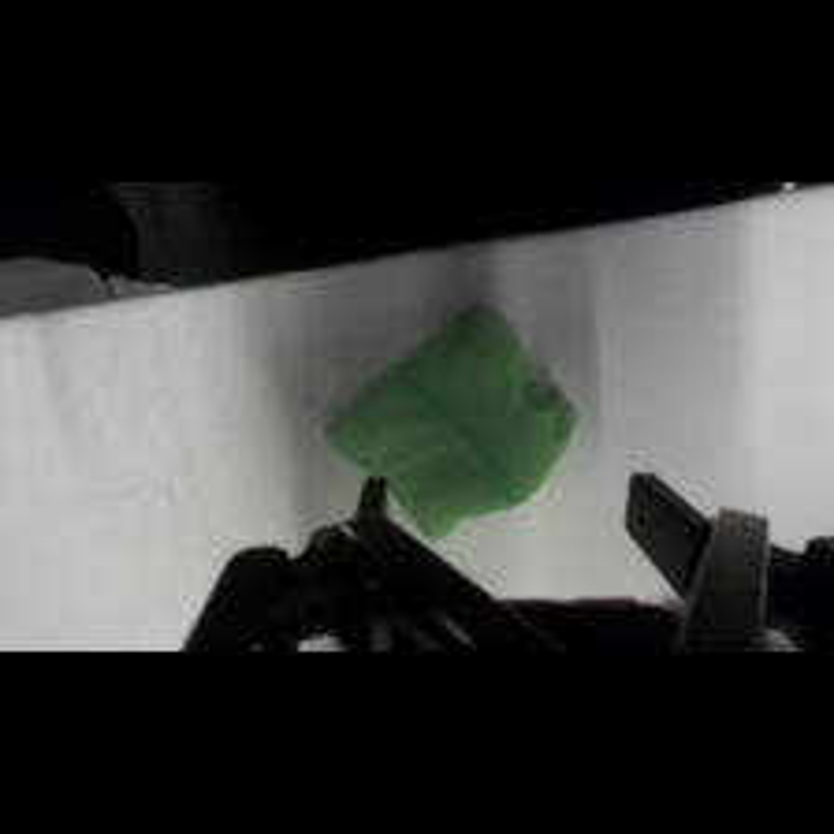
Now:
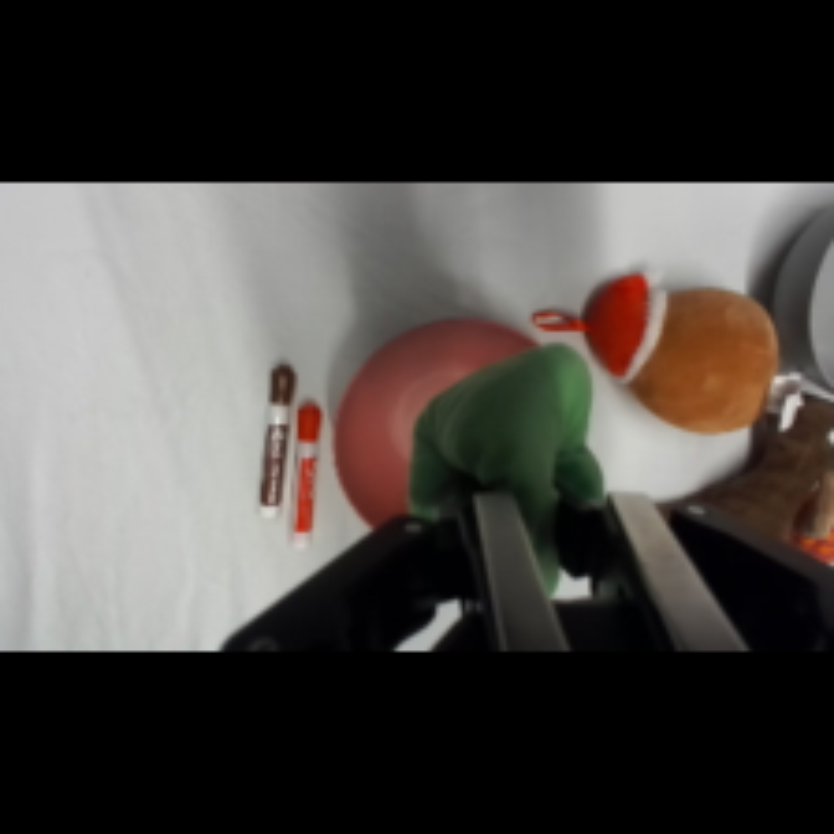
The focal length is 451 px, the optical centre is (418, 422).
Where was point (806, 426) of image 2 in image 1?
out of view
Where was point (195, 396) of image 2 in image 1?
out of view
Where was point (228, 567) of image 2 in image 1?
out of view
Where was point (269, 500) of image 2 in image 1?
out of view
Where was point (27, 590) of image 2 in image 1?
out of view
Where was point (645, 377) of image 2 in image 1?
out of view
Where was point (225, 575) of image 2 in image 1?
out of view
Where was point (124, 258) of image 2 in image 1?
out of view
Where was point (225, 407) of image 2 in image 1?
out of view
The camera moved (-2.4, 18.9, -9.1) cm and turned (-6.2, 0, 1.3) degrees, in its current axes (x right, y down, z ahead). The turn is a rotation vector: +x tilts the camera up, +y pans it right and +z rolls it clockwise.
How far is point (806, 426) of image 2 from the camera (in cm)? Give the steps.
Same point in image 1: out of view, so can't triangulate
Depth ≈ 35.4 cm
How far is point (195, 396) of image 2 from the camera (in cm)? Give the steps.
Same point in image 1: out of view, so can't triangulate
Depth ≈ 34.8 cm
